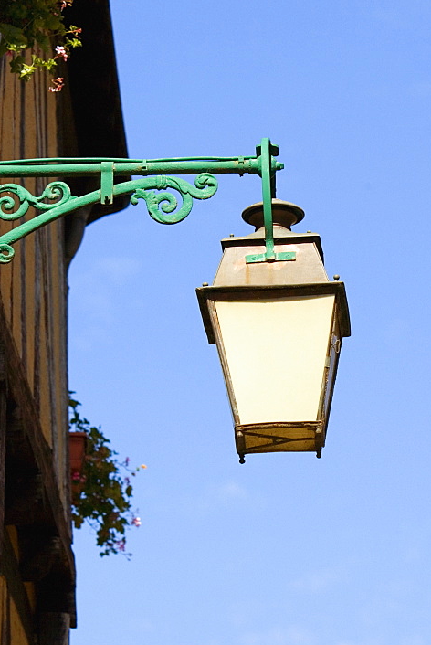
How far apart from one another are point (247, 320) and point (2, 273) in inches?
120

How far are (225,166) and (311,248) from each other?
0.85ft

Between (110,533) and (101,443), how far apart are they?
59 centimetres

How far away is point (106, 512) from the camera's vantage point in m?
9.38

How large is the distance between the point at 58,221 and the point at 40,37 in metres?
3.84

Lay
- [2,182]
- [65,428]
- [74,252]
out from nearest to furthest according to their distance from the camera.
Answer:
1. [2,182]
2. [65,428]
3. [74,252]

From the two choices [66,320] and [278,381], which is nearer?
[278,381]

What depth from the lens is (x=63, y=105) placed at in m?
9.61

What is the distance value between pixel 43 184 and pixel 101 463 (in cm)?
226

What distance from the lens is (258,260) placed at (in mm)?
3275

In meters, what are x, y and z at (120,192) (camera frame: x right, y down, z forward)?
(-0.20, -0.27, 3.19)

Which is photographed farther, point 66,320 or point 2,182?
point 66,320

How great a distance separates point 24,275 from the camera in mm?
6832

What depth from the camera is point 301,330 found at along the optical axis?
10.4 ft

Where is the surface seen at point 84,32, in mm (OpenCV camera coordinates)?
(-805, -1781, 9336)

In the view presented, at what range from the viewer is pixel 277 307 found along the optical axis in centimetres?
320

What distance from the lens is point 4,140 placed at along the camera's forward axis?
6.42 metres

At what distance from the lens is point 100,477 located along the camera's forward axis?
941 cm

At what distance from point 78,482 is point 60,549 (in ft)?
7.37

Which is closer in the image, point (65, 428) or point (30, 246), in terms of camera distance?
point (30, 246)

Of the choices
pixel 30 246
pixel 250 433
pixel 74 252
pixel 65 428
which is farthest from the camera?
pixel 74 252

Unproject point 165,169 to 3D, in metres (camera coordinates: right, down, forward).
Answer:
(-0.11, -0.33, 3.25)

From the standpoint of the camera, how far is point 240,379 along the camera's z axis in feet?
10.3
